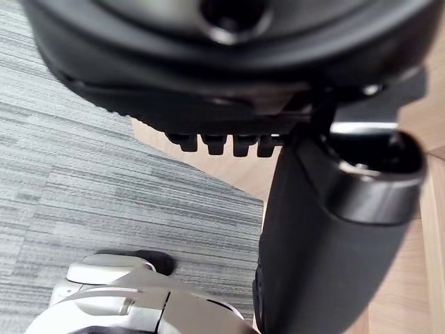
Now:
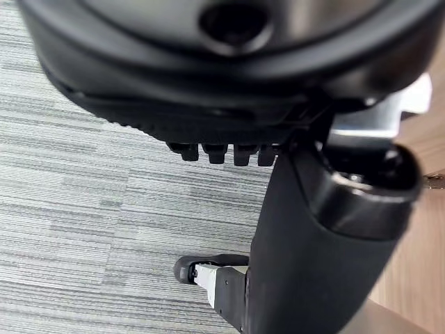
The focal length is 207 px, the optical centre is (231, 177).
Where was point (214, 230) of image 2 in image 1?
[135, 229]
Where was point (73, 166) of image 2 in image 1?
out of view
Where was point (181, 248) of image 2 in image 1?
[100, 244]
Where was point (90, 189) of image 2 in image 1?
[6, 181]
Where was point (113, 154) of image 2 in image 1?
[35, 148]
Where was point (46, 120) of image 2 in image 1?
out of view
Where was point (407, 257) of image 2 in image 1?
hidden
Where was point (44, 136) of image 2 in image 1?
out of view
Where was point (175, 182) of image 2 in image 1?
[100, 182]
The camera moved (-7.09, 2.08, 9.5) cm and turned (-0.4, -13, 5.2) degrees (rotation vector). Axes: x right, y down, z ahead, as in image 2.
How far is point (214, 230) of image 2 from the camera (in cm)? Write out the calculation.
Same point in image 1: (135, 229)
Lens distortion: small
With the camera's turn undone = (135, 229) rotated by (0.4, 13, -5.2) degrees = (192, 230)
Parallax in x = 192 - 214 = -22 px
Pixels from centre = 192 - 231 = -39 px
Depth = (focal length * move right - pixels from centre * move ahead) / parallax = (207 * (-7.09) - (-39) * 9.5) / (-22) = (-1467.63 - (-370.5)) / (-22) = -1097.13 / (-22) = 49.9 cm
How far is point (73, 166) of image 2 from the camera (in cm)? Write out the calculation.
Same point in image 1: out of view, so can't triangulate
Depth by eye ~ 50.4 cm
